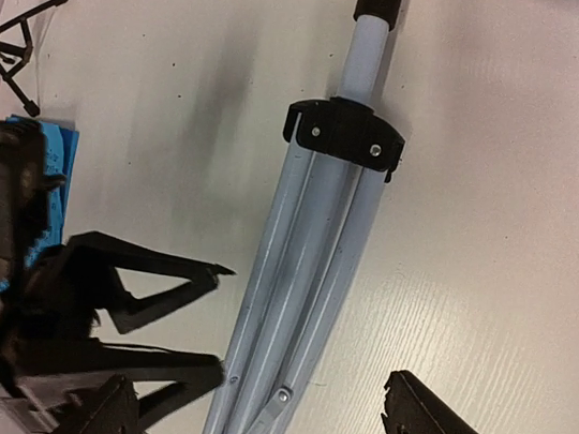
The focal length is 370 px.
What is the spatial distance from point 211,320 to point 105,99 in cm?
24.2

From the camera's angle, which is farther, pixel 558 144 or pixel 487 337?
pixel 487 337

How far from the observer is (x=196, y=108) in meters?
0.280

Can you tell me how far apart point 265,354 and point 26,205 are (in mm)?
152

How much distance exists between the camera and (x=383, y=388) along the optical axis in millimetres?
227

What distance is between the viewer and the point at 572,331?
177 mm

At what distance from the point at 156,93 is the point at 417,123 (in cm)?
22.0

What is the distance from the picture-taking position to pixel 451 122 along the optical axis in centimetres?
20.6

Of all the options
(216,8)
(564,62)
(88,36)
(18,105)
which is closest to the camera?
(564,62)

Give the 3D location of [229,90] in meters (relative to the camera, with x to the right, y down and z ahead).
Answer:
(-0.045, -0.096, 0.267)

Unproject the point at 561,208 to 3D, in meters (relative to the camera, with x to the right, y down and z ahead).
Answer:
(0.163, -0.004, 0.180)

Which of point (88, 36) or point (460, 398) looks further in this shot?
point (88, 36)

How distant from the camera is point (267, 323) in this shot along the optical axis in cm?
20.8

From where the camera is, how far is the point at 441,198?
0.691ft

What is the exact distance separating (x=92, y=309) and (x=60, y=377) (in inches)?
3.51

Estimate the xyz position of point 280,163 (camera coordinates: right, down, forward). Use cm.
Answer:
(-0.6, -3.7, 25.2)

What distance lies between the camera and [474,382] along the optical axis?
0.202 m

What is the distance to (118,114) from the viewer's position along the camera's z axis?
319mm

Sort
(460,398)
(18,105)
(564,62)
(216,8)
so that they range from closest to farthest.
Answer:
(564,62) < (460,398) < (216,8) < (18,105)

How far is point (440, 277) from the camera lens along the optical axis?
212mm

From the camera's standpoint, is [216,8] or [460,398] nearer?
[460,398]

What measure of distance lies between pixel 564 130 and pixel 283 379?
0.229 meters
